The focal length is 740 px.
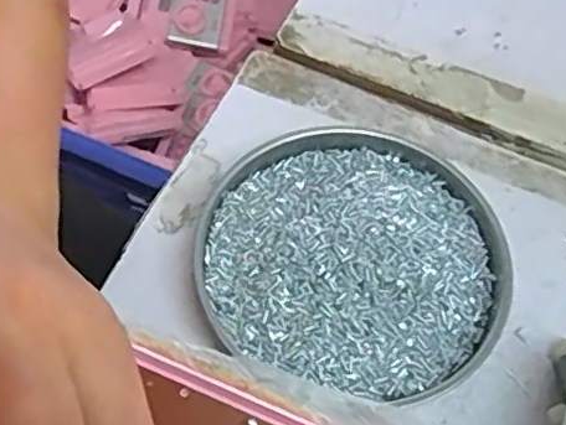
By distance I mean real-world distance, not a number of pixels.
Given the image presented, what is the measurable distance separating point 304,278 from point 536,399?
114 mm

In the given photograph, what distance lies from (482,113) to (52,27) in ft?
0.72

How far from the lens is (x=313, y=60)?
409 mm

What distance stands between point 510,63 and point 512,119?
39mm

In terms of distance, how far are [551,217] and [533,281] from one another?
1.51 inches

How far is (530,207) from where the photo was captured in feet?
1.25

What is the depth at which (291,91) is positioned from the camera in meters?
0.41

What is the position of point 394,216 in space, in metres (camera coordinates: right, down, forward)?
(0.049, 0.002, 0.337)

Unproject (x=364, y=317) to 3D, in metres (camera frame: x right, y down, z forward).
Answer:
(0.034, 0.045, 0.321)

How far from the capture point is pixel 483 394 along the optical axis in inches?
12.98

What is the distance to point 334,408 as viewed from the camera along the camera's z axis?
28.4 cm

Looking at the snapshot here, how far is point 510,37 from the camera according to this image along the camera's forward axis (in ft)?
1.39

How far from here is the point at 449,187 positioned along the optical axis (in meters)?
0.36

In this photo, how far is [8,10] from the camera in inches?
12.02

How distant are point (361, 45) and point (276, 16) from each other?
87.5 centimetres

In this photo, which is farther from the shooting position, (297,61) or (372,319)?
(297,61)

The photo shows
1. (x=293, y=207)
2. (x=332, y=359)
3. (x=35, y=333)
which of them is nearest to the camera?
(x=35, y=333)

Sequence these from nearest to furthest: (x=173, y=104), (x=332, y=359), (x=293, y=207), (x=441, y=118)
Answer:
(x=332, y=359) < (x=293, y=207) < (x=441, y=118) < (x=173, y=104)

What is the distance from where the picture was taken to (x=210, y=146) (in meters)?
0.38

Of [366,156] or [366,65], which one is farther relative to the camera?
[366,65]

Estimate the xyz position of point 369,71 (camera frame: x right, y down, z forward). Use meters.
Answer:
(0.046, -0.076, 0.407)

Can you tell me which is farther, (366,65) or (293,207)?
(366,65)

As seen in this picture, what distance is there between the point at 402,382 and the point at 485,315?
0.171ft
